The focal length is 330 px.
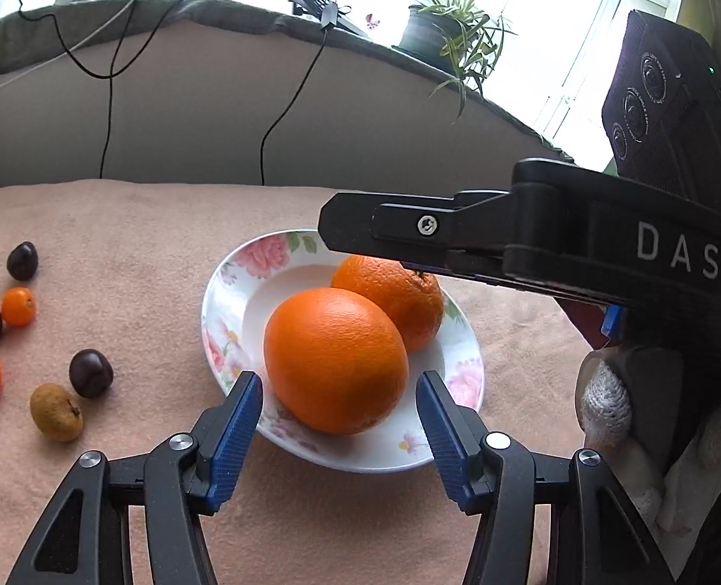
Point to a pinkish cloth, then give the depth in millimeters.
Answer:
(133, 237), 207 millimeters

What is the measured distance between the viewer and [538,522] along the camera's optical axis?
165mm

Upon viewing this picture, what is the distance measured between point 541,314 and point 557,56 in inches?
76.22

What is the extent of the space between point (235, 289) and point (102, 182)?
211 mm

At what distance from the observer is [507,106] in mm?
1504

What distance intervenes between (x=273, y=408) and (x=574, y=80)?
2331 millimetres

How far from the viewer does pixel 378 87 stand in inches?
17.01

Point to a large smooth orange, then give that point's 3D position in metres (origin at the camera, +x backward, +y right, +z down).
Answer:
[336,360], at (-0.129, -0.010, 0.027)

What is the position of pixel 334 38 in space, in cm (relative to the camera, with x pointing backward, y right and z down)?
(-34.9, -3.0, -34.8)

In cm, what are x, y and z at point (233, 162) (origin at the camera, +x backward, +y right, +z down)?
(-41.6, -17.9, -18.6)

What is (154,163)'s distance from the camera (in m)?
0.36

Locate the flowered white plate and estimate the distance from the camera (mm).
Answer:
[234,312], 176 mm

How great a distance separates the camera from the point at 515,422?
22.1cm

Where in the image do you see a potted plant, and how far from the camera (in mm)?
[448, 40], 366 mm

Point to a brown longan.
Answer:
(57, 412)

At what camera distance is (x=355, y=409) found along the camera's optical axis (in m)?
0.13

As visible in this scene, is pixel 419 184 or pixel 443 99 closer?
pixel 443 99

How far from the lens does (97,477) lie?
51mm

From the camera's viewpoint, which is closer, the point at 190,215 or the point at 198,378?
the point at 198,378

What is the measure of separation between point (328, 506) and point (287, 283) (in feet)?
0.48

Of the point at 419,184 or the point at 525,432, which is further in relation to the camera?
the point at 419,184

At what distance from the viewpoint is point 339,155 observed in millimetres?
491
